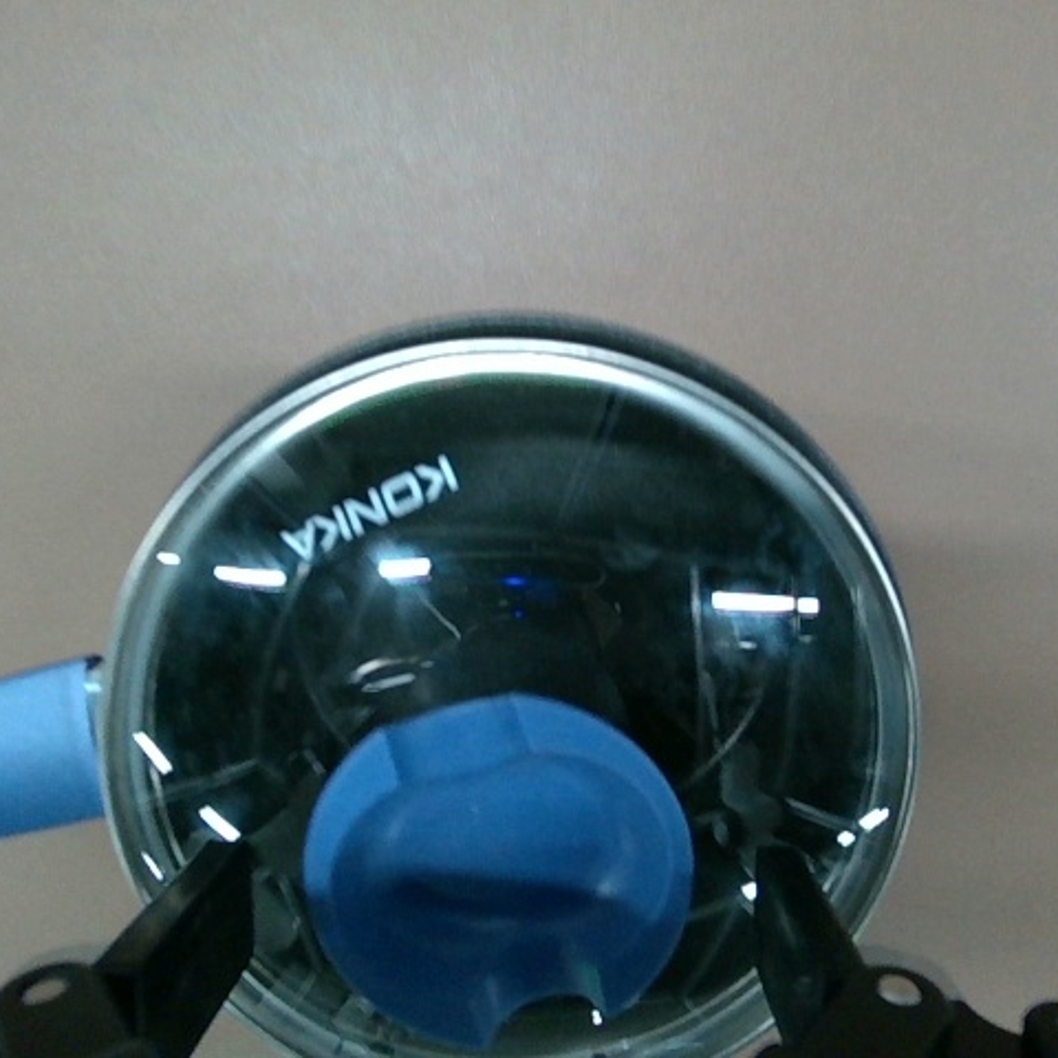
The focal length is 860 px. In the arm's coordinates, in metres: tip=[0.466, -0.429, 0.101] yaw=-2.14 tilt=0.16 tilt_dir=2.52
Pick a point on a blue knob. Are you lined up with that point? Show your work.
Blue knob: at (497, 849)
Spot straight below the gripper: (506, 861)
Error right in the image ≈ 0.001 m
Error up in the image ≈ 0.022 m
Image right, in the arm's axes = (cos(yaw), sin(yaw)) = (cos(-2.14), sin(-2.14)) = (-0.539, -0.842)
Image up, in the arm's axes = (-sin(yaw), cos(yaw)) = (0.842, -0.539)
Move = error right × image right + error up × image up = 0.001 × (-0.539, -0.842) + 0.022 × (0.842, -0.539) = (0.018, -0.013) m
New position = tip + move = (0.466, -0.429) + (0.018, -0.013) = (0.484, -0.442) m
Length of the move = √(0.018² + (-0.013)²) = 0.022 m
Lined up (within 0.02 m)? 0.022 ≥ 0.02, so no
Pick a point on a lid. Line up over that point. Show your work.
Lid: at (545, 508)
Spot straight below the gripper: (506, 861)
Error right in the image ≈ 0.008 m
Error up in the image ≈ 0.068 m
Image right, in the arm's axes = (cos(yaw), sin(yaw)) = (cos(-2.14), sin(-2.14)) = (-0.539, -0.842)
Image up, in the arm's axes = (-sin(yaw), cos(yaw)) = (0.842, -0.539)
Move = error right × image right + error up × image up = 0.008 × (-0.539, -0.842) + 0.068 × (0.842, -0.539) = (0.053, -0.043) m
New position = tip + move = (0.466, -0.429) + (0.053, -0.043) = (0.519, -0.472) m
Length of the move = √(0.053² + (-0.043)²) = 0.068 m
Already lined up (within 0.02 m)? 0.068 ≥ 0.02, so no
